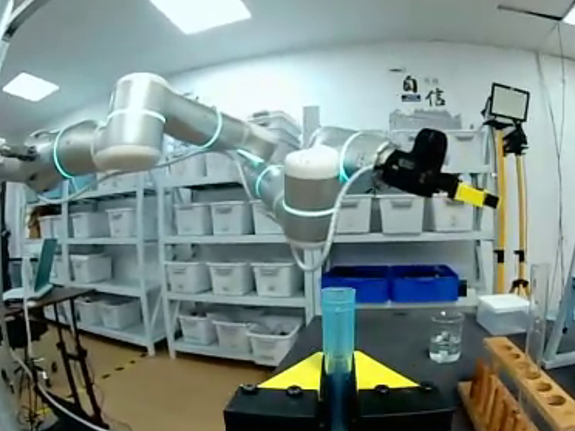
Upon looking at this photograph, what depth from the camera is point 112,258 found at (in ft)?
10.270

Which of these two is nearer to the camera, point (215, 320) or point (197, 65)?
point (215, 320)

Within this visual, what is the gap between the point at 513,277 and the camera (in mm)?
2061

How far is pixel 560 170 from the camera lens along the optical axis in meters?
2.009

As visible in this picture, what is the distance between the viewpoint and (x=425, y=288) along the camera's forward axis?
1.771 meters

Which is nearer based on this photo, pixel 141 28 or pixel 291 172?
pixel 291 172

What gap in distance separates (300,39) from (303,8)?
455 millimetres

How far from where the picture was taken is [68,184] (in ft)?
9.291

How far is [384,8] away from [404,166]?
223.3 cm

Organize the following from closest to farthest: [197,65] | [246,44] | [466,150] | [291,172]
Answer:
[291,172] → [466,150] → [246,44] → [197,65]

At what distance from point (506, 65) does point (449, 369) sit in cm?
287.3

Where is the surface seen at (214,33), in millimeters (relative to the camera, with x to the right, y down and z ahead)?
(-691, -1577, 2479)

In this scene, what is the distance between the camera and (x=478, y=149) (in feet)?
5.785

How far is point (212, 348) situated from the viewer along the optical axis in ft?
7.374

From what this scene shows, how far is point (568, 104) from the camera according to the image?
6.578ft

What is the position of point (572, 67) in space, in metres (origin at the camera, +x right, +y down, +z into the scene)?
(2.630, -1.532, 1.982)

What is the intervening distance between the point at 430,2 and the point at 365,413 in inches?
103.50

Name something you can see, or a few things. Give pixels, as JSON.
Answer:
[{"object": "translucent blue tapered tube", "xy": [336, 317]}]
